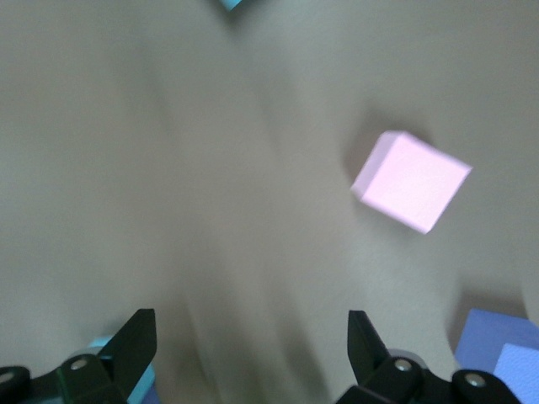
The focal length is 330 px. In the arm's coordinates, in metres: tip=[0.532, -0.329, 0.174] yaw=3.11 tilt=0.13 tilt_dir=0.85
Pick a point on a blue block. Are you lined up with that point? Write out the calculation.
Blue block: at (489, 330)
Spot straight below the gripper: (277, 231)
Gap right in the picture ≈ 0.203 m
Gap up in the picture ≈ -0.088 m
Picture right, in the arm's axes = (cos(yaw), sin(yaw)) = (cos(3.11), sin(3.11)) = (-1.000, 0.032)
Picture up, in the arm's axes = (-sin(yaw), cos(yaw)) = (-0.032, -1.000)
Move = gap right × picture right + gap up × picture up = 0.203 × (-1.000, 0.032) + (-0.088) × (-0.032, -1.000) = (-0.200, 0.094) m
Goal = tip + move = (0.532, -0.329) + (-0.200, 0.094) = (0.332, -0.235) m
Distance to move = √((-0.200)² + 0.094²) = 0.221 m
Lined up (within 0.02 m)? 0.221 ≥ 0.02, so no
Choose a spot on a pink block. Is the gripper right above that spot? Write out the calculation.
Pink block: at (408, 180)
Spot straight below the gripper: (277, 231)
Gap right in the picture ≈ 0.111 m
Gap up in the picture ≈ 0.060 m
Picture right, in the arm's axes = (cos(yaw), sin(yaw)) = (cos(3.11), sin(3.11)) = (-1.000, 0.032)
Picture up, in the arm's axes = (-sin(yaw), cos(yaw)) = (-0.032, -1.000)
Move = gap right × picture right + gap up × picture up = 0.111 × (-1.000, 0.032) + 0.060 × (-0.032, -1.000) = (-0.113, -0.056) m
Goal = tip + move = (0.532, -0.329) + (-0.113, -0.056) = (0.419, -0.385) m
Distance to move = √((-0.113)² + (-0.056)²) = 0.126 m
Lined up (within 0.02 m)? 0.126 ≥ 0.02, so no
